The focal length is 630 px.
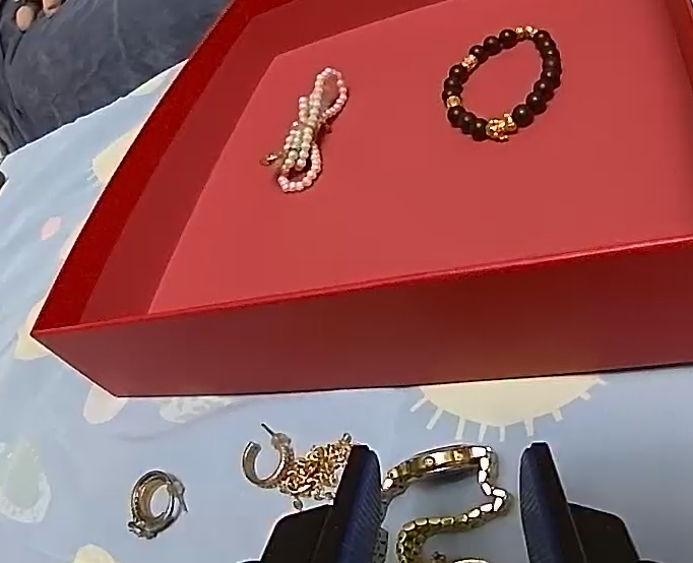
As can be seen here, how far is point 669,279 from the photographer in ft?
0.38

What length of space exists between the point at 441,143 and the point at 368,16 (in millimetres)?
138

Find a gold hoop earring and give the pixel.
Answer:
[269, 459]

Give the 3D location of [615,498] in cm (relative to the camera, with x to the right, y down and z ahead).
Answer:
(6.4, 5.3, 13.5)

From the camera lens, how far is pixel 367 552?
0.320 ft

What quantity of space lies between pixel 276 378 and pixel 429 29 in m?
0.21

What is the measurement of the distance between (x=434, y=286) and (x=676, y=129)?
0.391ft

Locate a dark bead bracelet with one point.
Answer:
(503, 85)

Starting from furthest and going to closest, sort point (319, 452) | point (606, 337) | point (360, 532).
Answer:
point (319, 452), point (606, 337), point (360, 532)

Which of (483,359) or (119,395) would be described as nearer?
(483,359)

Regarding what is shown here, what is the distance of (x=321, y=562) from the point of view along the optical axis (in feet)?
0.28

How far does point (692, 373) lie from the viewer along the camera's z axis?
14.3 cm

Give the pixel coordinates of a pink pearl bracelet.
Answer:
(305, 132)

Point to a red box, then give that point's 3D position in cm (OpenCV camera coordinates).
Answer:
(404,319), at (1.4, 0.9, 15.2)

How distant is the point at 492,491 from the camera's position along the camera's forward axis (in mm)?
150

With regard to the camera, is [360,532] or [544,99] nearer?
[360,532]

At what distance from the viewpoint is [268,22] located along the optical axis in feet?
1.18

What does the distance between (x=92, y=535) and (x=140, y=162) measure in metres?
0.17

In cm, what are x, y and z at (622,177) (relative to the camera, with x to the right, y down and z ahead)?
(9.0, -3.5, 19.0)

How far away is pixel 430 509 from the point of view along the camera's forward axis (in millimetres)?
158

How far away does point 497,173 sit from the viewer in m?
0.22
